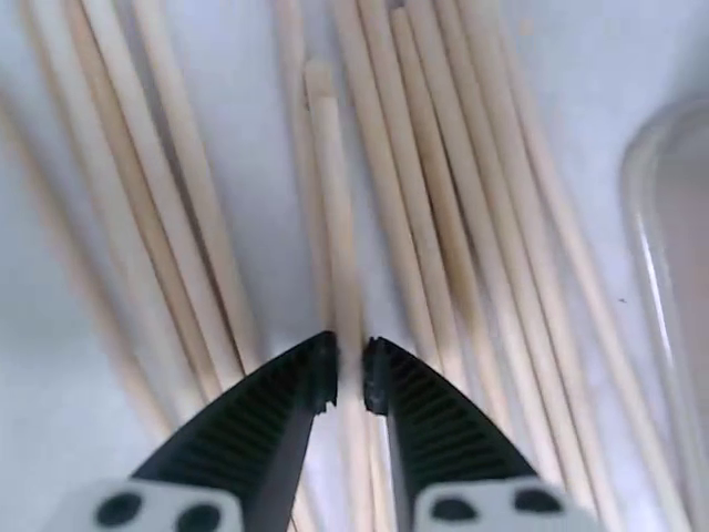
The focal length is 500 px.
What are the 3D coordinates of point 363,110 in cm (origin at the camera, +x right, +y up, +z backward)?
(-0.1, 3.6, -11.7)

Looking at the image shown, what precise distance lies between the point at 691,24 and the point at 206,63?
116mm

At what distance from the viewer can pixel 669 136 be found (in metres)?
0.125

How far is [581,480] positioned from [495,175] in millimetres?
91

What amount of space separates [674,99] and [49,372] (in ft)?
0.551

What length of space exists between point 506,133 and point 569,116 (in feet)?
0.055

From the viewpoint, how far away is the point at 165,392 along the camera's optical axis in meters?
0.126

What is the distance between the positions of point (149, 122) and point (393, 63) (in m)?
0.057

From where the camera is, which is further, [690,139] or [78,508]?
[690,139]

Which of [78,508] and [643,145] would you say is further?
[643,145]

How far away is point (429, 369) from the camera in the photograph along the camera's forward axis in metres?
0.113

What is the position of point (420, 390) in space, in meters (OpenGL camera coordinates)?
(0.011, -0.026, -0.106)

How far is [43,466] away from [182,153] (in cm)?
8.8

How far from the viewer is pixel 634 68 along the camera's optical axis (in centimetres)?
12.2

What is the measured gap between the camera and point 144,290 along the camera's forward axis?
4.68 inches

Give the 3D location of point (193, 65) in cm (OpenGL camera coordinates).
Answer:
(-3.9, 4.5, -11.2)

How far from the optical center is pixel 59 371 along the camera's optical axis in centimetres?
12.2

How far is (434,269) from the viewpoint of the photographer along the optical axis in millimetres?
127

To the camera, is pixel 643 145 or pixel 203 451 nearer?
pixel 203 451

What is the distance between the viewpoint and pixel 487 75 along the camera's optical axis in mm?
119

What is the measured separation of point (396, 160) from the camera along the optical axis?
0.396 ft
